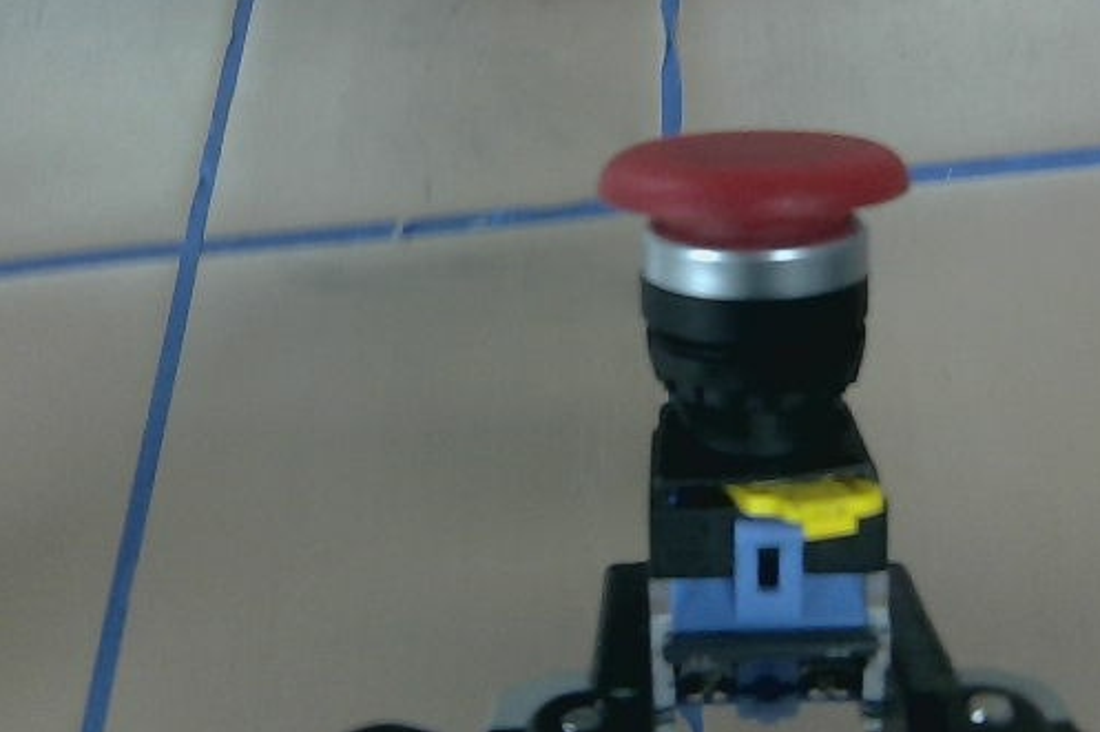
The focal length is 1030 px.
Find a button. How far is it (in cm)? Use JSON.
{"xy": [753, 202], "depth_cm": 11.7}
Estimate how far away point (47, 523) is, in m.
0.451
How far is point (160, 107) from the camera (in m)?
0.552
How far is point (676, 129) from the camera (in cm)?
49.1
